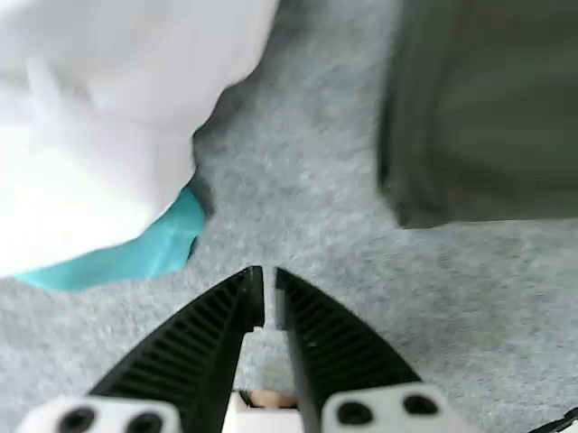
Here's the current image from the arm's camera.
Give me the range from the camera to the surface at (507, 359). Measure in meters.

0.246 m

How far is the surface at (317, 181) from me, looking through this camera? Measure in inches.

7.6 in

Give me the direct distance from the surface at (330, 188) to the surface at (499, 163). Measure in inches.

3.0 in

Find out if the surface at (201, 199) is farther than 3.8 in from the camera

yes

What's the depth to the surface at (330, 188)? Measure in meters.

0.195 m

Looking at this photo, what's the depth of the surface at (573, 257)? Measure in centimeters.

21.5 cm

